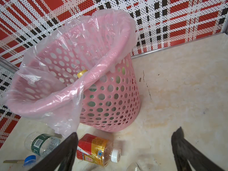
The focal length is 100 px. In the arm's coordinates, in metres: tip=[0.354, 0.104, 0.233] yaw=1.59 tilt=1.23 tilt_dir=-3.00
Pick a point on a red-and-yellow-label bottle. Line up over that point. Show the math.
Red-and-yellow-label bottle: at (94, 149)
Spot straight below the gripper: (152, 163)
Offset right in the image ~ -0.143 m
Offset up in the image ~ 0.028 m
Image right, in the arm's axes = (cos(yaw), sin(yaw)) = (cos(1.59), sin(1.59)) = (-0.019, 1.000)
Image up, in the arm's axes = (-sin(yaw), cos(yaw)) = (-1.000, -0.019)
Move = offset right * image right + offset up * image up = -0.143 * (-0.019, 1.000) + 0.028 * (-1.000, -0.019) = (-0.025, -0.144) m
New position = tip + move = (0.354, 0.104) + (-0.025, -0.144) = (0.329, -0.040) m
Length of the move = sqrt((-0.025)**2 + (-0.144)**2) = 0.146 m
Lined up already (within 0.02 m)? 0.146 >= 0.02, so no
